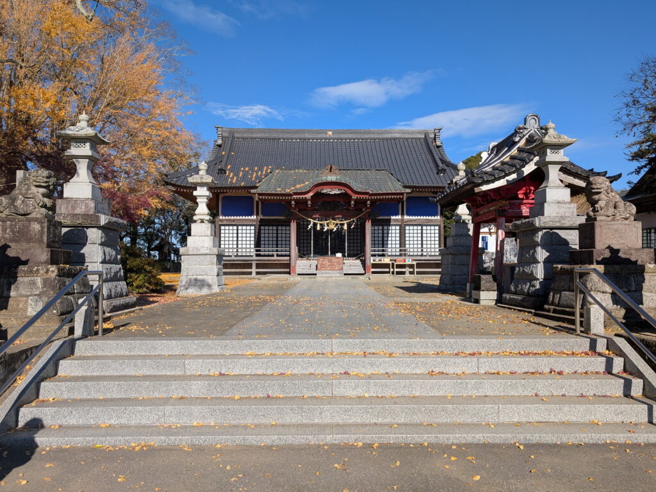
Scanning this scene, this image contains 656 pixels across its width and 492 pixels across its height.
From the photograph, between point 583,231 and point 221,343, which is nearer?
point 221,343

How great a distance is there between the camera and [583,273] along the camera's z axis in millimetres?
5965

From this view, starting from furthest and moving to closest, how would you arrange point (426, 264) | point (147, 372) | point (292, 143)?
point (292, 143) → point (426, 264) → point (147, 372)

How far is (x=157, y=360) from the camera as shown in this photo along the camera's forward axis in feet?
15.2

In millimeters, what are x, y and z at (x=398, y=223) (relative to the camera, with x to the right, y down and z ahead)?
(4530, -1427, 24828)

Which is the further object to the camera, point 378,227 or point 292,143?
point 292,143

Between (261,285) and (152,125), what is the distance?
24.4ft

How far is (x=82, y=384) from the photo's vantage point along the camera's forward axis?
4.27 m

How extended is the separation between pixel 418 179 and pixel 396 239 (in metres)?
4.23

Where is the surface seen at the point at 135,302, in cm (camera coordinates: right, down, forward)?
(-438, 129, 874)

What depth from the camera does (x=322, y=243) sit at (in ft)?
86.9

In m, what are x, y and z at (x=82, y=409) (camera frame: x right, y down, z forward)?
(-2.53, 1.69, 3.97)

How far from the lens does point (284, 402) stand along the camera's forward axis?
409 centimetres

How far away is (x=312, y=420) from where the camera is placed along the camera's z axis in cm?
396

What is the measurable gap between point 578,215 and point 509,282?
75.8 inches

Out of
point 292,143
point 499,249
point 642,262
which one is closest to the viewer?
point 642,262

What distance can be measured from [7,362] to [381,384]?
395 cm

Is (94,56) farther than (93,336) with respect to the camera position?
Yes

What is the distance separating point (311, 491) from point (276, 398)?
1.34 metres

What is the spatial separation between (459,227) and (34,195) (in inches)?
457

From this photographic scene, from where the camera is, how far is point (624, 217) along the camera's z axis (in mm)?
6164

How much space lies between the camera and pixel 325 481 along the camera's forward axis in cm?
310

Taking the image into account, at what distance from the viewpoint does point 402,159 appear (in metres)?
27.9
